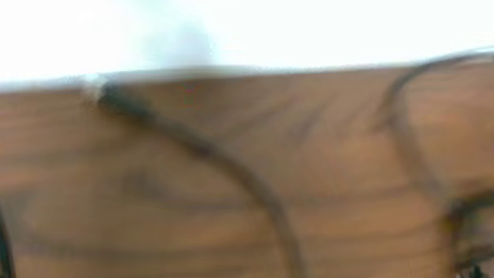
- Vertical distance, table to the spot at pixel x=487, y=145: 0 millimetres
